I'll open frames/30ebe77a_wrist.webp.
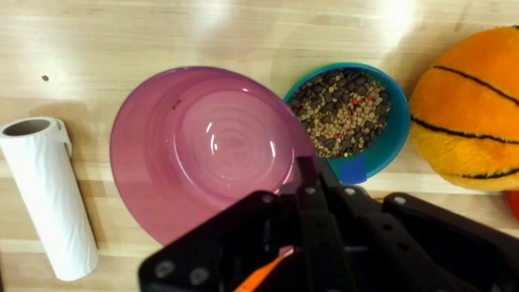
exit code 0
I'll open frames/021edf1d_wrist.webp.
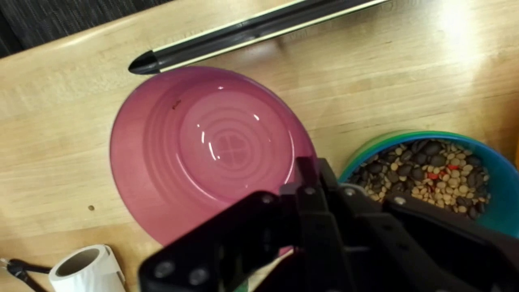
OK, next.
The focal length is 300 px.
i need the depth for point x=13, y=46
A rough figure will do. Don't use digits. One thousand three hundred fourteen millimetres.
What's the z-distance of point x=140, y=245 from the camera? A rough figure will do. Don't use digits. Three hundred nineteen millimetres.
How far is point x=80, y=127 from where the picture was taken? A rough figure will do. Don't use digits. Two hundred eighty-five millimetres.
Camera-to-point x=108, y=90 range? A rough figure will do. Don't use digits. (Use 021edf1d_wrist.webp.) Two hundred sixty-eight millimetres.
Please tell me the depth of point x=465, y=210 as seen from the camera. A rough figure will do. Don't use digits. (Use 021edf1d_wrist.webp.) Two hundred twelve millimetres.
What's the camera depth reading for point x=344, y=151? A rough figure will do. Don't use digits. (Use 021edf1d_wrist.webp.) Two hundred forty-nine millimetres.
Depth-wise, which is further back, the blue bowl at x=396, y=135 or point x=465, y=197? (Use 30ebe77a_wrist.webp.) Point x=465, y=197.
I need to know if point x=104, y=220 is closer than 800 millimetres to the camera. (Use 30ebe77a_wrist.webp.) Yes.
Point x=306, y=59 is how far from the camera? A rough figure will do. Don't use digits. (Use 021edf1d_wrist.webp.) Two hundred thirty-one millimetres.
